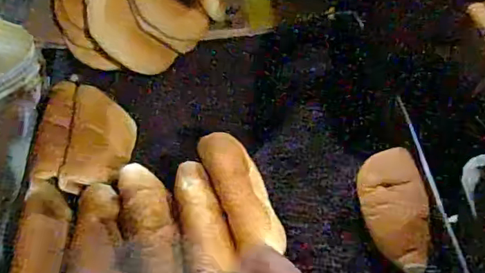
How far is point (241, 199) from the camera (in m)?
0.528
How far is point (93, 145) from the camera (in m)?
0.578
